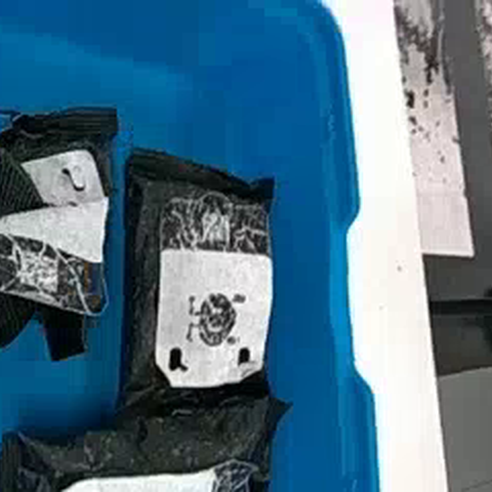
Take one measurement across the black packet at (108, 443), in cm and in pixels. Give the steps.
Actual span ~ 12.2 cm
Opposite edges: (3, 443), (269, 443)
Apparent span = 269 - 3 = 266 px
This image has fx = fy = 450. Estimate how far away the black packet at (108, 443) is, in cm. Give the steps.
Depth = focal length * actual span / apparent span = 450 * 12.2 / 266 = 20.6 cm
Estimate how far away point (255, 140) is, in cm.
26.2
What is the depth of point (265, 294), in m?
0.23
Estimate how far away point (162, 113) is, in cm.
26.4
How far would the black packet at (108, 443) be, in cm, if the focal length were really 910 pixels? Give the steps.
Depth = focal length * actual span / apparent span = 910 * 12.2 / 266 = 41.7 cm
